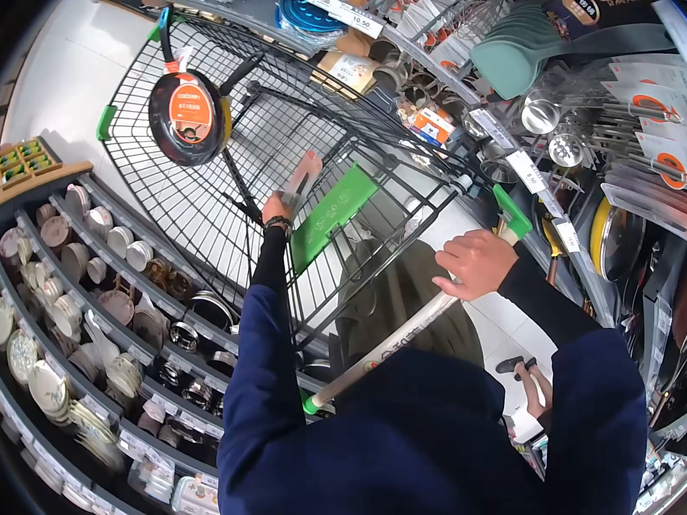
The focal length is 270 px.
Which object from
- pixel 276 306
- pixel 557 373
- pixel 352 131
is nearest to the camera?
pixel 557 373

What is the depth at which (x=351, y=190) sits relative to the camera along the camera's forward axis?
58.1cm

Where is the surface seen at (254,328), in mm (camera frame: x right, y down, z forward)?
(-130, 101, 360)

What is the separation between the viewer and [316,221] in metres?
0.64

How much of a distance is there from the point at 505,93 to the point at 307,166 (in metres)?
0.56

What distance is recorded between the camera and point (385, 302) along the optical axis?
0.72 meters

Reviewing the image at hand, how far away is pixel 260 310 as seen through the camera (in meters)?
0.39

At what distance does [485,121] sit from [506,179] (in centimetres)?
62.7

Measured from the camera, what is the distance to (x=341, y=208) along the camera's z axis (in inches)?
22.63

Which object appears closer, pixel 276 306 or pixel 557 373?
pixel 557 373

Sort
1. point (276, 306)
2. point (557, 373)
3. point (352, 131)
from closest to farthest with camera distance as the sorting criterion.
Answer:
point (557, 373)
point (276, 306)
point (352, 131)

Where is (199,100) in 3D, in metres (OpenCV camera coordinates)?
(-0.379, -0.405, 0.522)

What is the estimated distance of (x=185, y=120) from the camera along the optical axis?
1.891ft

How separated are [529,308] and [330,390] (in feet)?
1.20

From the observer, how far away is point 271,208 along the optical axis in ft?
2.02

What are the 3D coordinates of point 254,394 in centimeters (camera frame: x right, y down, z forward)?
(-10.7, 15.7, 26.8)

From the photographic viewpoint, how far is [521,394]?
2140mm

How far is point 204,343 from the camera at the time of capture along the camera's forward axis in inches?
42.32

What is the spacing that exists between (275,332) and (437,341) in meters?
0.36

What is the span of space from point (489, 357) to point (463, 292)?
1.99 metres

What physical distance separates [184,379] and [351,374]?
2.777ft

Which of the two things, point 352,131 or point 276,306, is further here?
point 352,131
